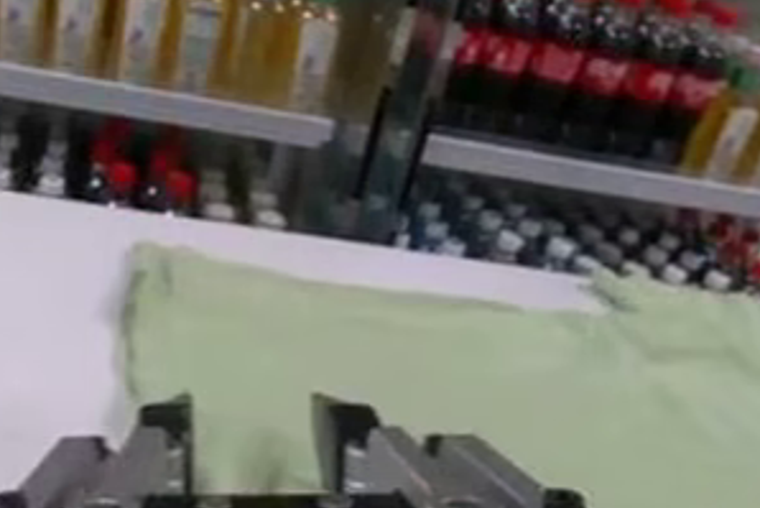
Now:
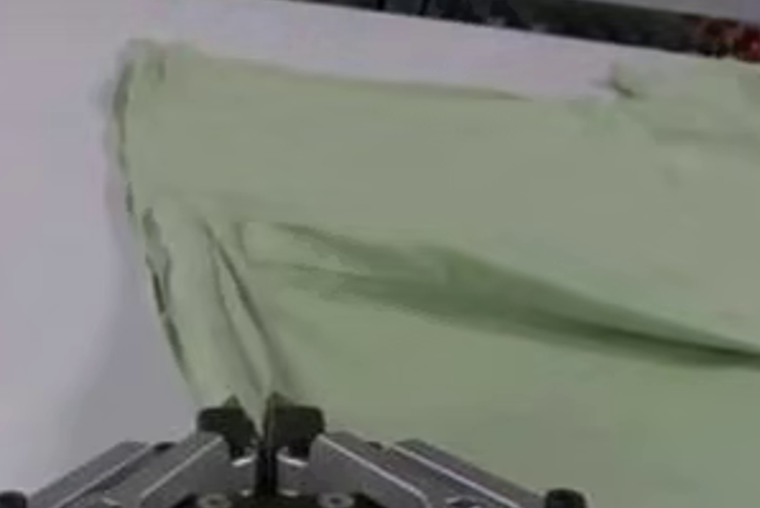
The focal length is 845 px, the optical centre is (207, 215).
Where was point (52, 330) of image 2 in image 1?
out of view
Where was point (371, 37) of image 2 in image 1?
[361, 277]
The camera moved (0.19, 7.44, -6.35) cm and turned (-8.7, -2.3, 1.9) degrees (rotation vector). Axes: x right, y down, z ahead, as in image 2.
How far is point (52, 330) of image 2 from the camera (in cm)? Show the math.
In image 1: out of view, so can't triangulate
Estimated depth ≈ 27.0 cm
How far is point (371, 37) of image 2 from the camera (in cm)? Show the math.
In image 1: (361, 277)
Lens distortion: small
Corrected for the turn = (361, 277) rotated by (8.7, 2.3, -1.9) degrees = (396, 143)
Shift in y = 143 - 37 = 106 px
Pixels from centre = 143 - 215 = -72 px
Depth = (focal length · move down - pixels from centre · move ahead) / shift = (845 · 7.44 - (-72) · (-6.35)) / 106 = (6286.8 - 457.2) / 106 = 5829.6 / 106 = 55.0 cm
